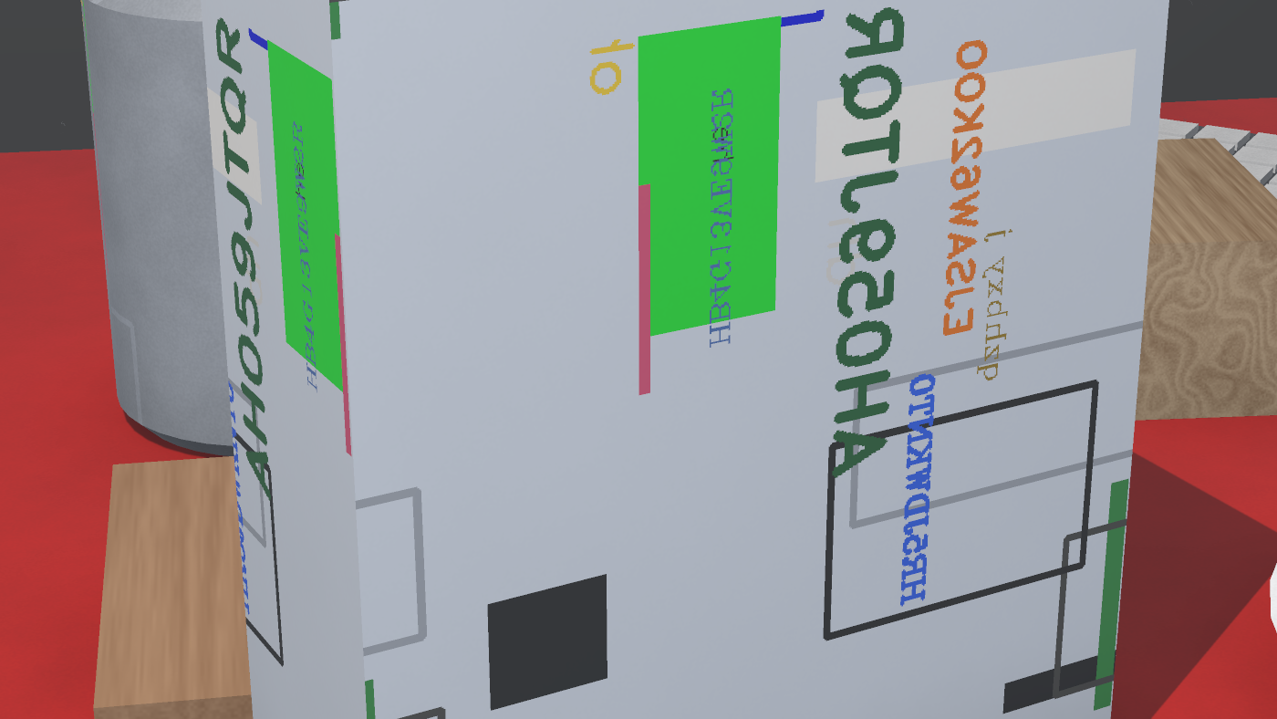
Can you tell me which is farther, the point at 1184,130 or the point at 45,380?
the point at 1184,130

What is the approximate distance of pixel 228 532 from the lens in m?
0.543

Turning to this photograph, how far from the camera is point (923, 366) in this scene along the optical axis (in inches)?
17.58

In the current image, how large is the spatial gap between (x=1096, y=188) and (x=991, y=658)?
0.097 metres

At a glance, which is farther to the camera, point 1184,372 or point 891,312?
point 1184,372

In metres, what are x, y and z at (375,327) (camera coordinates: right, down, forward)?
(-0.042, -0.005, 0.387)

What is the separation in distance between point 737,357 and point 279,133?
0.089 metres

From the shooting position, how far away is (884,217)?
430 millimetres

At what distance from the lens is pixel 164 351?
0.645 m

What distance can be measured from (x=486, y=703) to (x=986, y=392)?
0.366ft

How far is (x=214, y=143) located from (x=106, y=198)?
0.754 ft

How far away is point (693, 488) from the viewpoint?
430 mm

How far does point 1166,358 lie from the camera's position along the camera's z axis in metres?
0.671

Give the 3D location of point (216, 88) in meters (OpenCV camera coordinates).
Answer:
(-0.073, -0.047, 0.420)

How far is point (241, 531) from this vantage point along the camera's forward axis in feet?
1.496

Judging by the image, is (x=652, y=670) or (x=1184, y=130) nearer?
(x=652, y=670)

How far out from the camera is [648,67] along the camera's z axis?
39.6 centimetres
